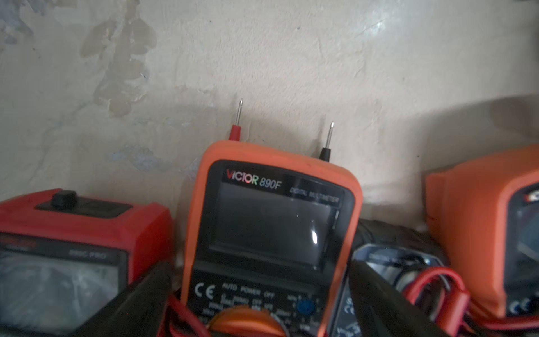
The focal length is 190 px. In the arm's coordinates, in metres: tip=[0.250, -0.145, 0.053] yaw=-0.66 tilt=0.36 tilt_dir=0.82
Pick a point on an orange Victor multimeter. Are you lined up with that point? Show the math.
Orange Victor multimeter: pixel (271, 221)
Spot straight below the gripper: (262, 270)
Error right in the image ~ 0.005 m
Error up in the image ~ 0.026 m
Image right, in the arm's axes = (cos(yaw), sin(yaw)) = (cos(-0.66), sin(-0.66)) = (0.790, -0.613)
Image up, in the arm's axes = (-sin(yaw), cos(yaw)) = (0.613, 0.790)
Move = error right * image right + error up * image up = 0.005 * (0.790, -0.613) + 0.026 * (0.613, 0.790) = (0.020, 0.017) m
Goal = tip + move = (0.250, -0.145) + (0.020, 0.017) = (0.270, -0.128) m
Distance to move = sqrt(0.020**2 + 0.017**2) = 0.026 m
Lined up (within 0.02 m)? 0.026 >= 0.02, so no
